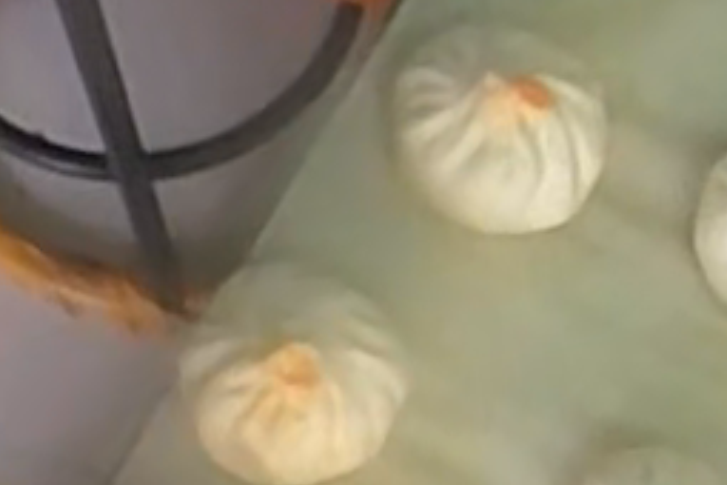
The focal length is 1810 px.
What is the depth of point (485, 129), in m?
0.43
